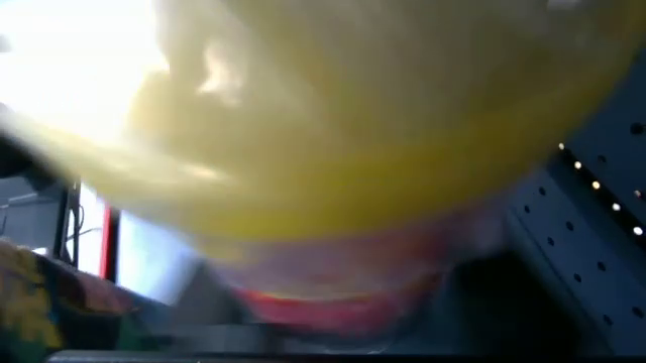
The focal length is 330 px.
Quick one: depth of point [620, 341]? Give it in m.
0.185

Which has the larger distance to the camera, point [557, 287] or point [618, 302]?
point [557, 287]

Which is further into the scene, point [145, 263] or point [597, 288]?
point [145, 263]

How far would I have to move to get from point [557, 287] to point [597, 288] in a straight line? Give it in m.
0.025

Can you measure point [618, 302] to point [526, 190]? Give it in m.
0.078

Find the real distance, not the image one, between point [620, 341] and point [145, 263]. Give it in m.
0.320

does point [526, 190] exceed 0.6 meters in distance from the camera
no

How far from the camera would you say point [570, 305] is? Give it in m.
0.208

